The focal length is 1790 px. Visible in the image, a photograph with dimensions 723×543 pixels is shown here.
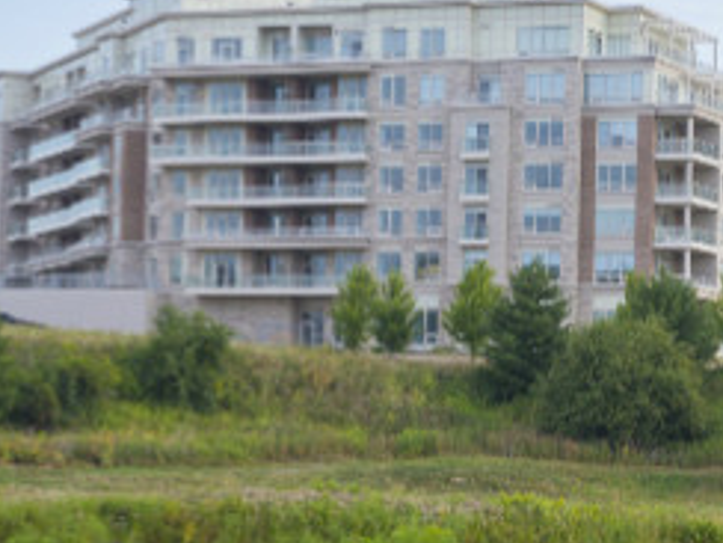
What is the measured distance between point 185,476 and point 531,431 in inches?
739

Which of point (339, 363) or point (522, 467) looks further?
point (339, 363)

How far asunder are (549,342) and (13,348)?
20.6 metres

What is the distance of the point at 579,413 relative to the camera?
62859 millimetres

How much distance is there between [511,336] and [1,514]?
45.0m

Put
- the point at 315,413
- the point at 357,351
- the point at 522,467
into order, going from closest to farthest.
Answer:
1. the point at 522,467
2. the point at 315,413
3. the point at 357,351

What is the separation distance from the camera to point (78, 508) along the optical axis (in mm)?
30046

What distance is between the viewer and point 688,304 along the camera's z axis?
7266 centimetres

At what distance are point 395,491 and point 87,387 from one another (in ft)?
71.8

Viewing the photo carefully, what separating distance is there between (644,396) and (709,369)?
14.0 meters

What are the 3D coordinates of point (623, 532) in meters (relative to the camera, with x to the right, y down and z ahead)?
(4.17, 4.17, 28.38)

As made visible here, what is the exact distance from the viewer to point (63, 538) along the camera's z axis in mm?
26412

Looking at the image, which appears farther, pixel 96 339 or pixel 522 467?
pixel 96 339

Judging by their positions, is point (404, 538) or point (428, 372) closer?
point (404, 538)

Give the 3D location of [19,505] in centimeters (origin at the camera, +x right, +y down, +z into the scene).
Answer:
(-546, 377, 2978)

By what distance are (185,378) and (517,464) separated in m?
15.5

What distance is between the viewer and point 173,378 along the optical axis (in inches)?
2583

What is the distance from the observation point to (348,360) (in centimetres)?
7341

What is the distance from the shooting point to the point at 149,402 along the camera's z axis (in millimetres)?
65147

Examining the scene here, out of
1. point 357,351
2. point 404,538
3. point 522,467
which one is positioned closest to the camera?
point 404,538

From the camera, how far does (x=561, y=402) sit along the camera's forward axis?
64.0 metres

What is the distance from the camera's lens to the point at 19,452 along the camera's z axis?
169 feet

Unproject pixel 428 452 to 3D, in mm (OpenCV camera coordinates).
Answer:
(2255, 6097, 60581)
